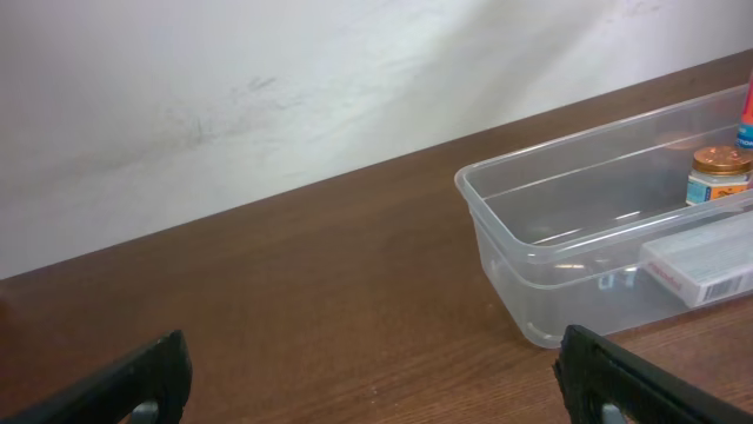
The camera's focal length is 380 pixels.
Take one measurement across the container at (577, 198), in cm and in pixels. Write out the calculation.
True size ≈ 15.9 cm
Opposite edges: (599, 127), (655, 319)
Size in the image = √((655 - 599)² + (319 - 127)²) = 200 px
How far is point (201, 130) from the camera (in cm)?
56.7
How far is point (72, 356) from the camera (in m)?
0.400
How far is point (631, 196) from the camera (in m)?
0.355
